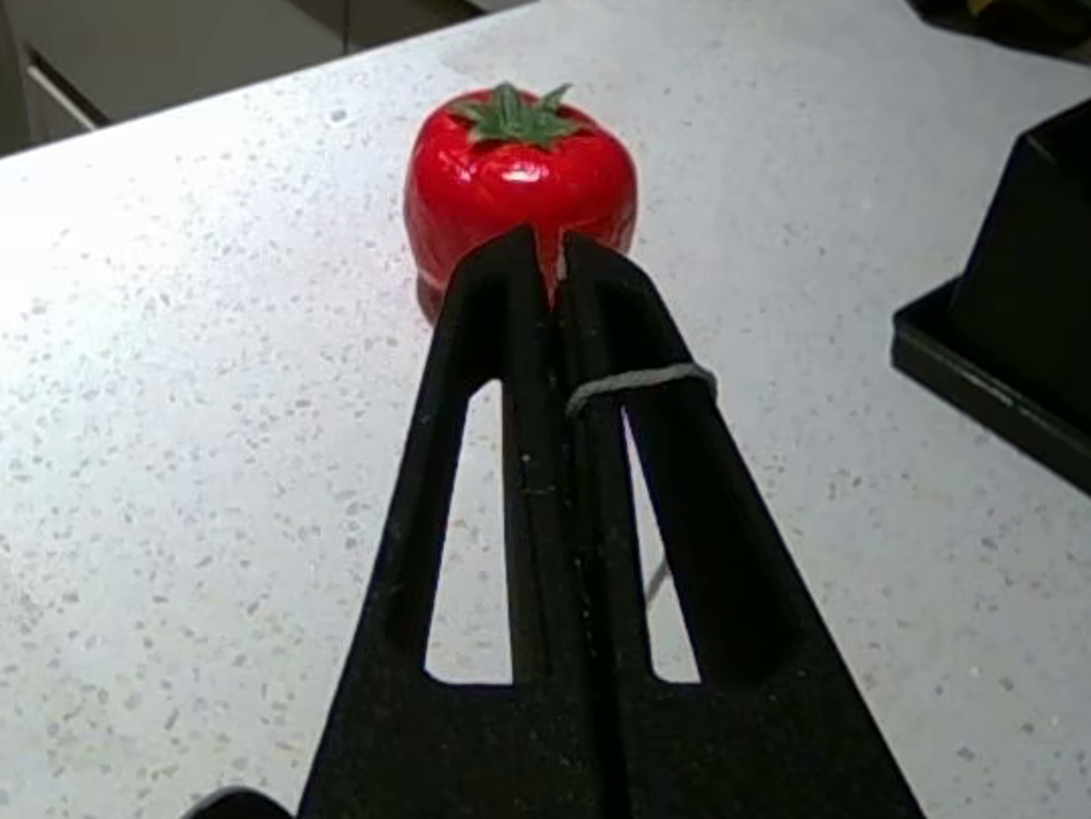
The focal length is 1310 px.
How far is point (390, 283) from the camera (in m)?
0.454
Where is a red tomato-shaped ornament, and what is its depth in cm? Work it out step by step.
Location: (521, 190)
Endpoints: (401, 217), (634, 165)
Size in the image = √((634 − 401)² + (217 − 165)²) = 239 px
Actual size ≈ 7.5 cm
Depth = focal length × actual size / size in the image = 1310 × 7.5 / 239 = 41.1 cm
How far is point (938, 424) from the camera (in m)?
0.418
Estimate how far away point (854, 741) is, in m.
0.077
